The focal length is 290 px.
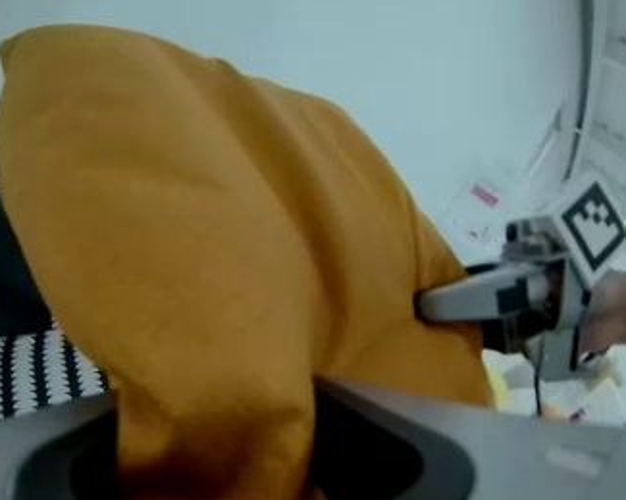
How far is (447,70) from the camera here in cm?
98.1

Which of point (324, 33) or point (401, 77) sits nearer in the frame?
point (324, 33)

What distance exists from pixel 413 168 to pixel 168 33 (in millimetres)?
1100

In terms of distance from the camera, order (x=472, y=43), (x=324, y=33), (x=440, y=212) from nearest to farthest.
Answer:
(x=324, y=33)
(x=472, y=43)
(x=440, y=212)

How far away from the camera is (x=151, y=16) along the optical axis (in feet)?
1.264

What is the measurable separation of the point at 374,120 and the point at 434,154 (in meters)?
0.504

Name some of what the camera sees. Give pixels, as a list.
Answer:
- pillow (182, 231)

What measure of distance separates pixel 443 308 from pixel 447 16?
1.051m

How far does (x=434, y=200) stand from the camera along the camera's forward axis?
161.2 cm

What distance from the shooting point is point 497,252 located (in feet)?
5.468

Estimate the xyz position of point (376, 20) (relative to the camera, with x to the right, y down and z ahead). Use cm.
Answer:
(20.5, -61.0, 68.1)

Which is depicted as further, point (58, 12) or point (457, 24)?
point (457, 24)

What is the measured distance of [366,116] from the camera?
2.980ft

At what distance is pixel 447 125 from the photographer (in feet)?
4.000

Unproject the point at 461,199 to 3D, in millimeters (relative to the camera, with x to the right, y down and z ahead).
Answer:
(936, -308, 1816)

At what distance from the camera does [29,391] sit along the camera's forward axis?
1.216 ft

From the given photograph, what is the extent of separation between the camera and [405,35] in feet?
2.523

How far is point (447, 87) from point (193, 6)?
0.982 m
